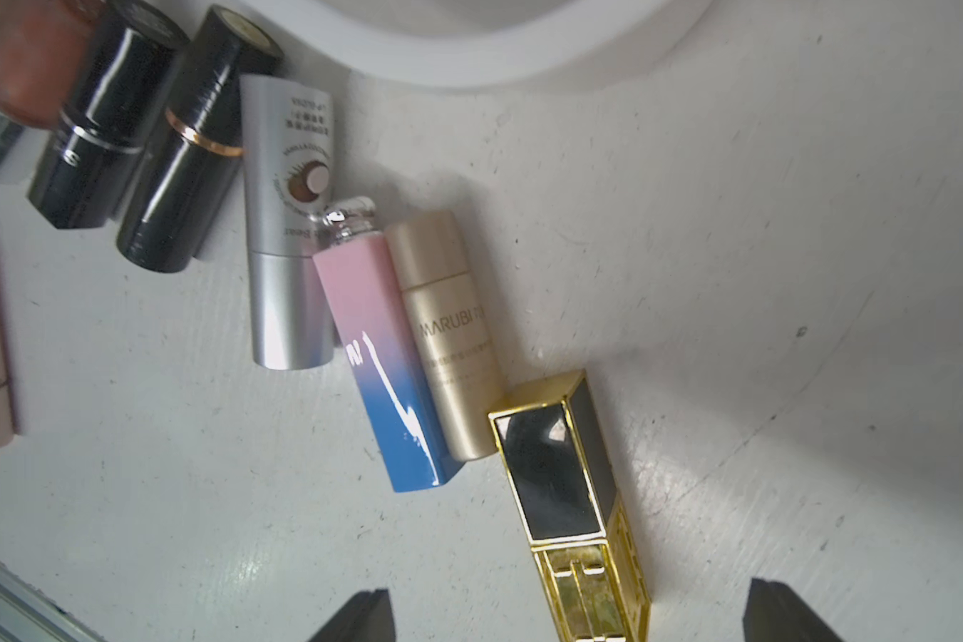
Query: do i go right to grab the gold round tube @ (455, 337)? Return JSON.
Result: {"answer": false}
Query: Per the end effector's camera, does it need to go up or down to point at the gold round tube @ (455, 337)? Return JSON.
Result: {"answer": "up"}
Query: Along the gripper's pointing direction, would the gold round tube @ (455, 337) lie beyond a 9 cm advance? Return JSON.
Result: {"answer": false}
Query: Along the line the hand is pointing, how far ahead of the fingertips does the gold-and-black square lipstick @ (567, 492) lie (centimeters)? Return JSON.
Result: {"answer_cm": 3.4}
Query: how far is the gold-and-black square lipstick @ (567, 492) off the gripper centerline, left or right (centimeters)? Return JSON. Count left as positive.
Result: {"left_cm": -0.7}
